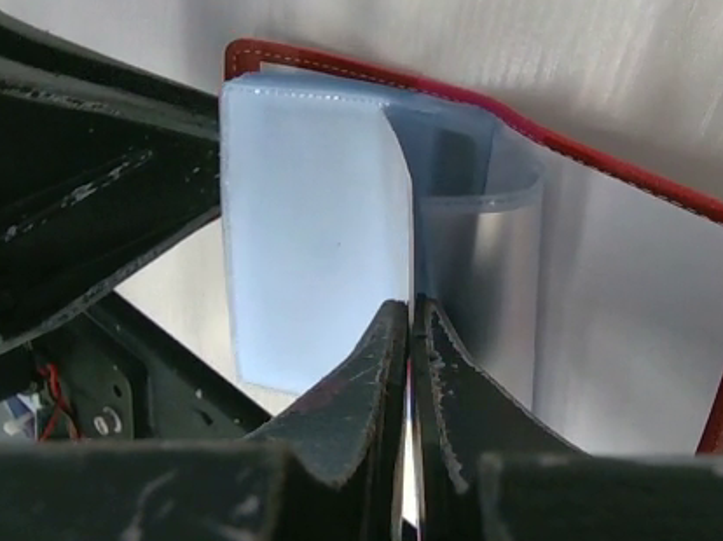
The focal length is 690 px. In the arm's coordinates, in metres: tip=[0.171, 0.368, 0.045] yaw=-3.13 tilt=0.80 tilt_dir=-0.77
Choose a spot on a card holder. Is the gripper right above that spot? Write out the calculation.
Card holder: pixel (643, 311)
Going straight down, the gripper lands at: (447, 292)
Offset right in the picture ~ 0.040 m
Offset up in the picture ~ -0.001 m
Picture right, in the arm's axes = (cos(yaw), sin(yaw)) = (cos(-3.13), sin(-3.13)) = (-1.000, -0.012)
Picture up, in the arm's axes = (-sin(yaw), cos(yaw)) = (0.012, -1.000)
Move = offset right * picture right + offset up * picture up = 0.040 * (-1.000, -0.012) + (-0.001) * (0.012, -1.000) = (-0.040, 0.001) m
Target = tip + move = (0.171, 0.368) + (-0.040, 0.001) = (0.131, 0.369) m
Distance to move = sqrt((-0.040)**2 + 0.001**2) = 0.040 m
Lined up (within 0.02 m)? 0.040 >= 0.02, so no
